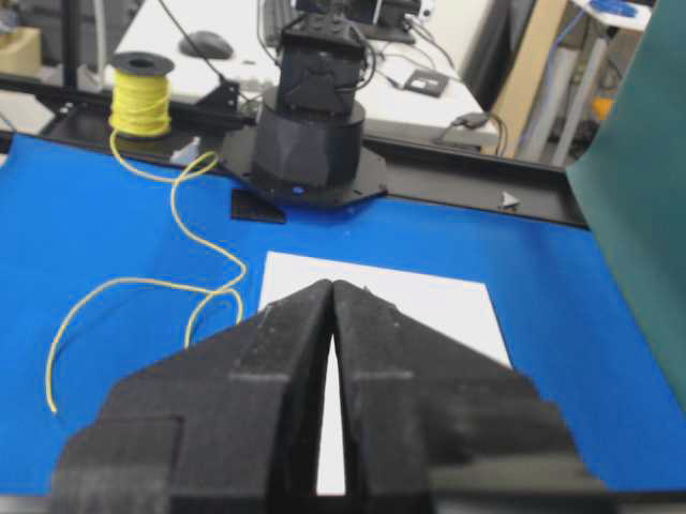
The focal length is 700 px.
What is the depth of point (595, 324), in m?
0.623
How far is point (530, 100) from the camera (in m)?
2.421
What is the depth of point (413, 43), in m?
1.454
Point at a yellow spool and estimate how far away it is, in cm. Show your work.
Pixel: (143, 95)
Edges: (139, 138), (143, 52)
Span in the image = sqrt((143 - 139)**2 + (138 - 52)**2) = 86 px
Physical span ~ 9.7 cm
Distance = focal length * physical span / span in the image = 700 * 9.7 / 86 = 79.0 cm
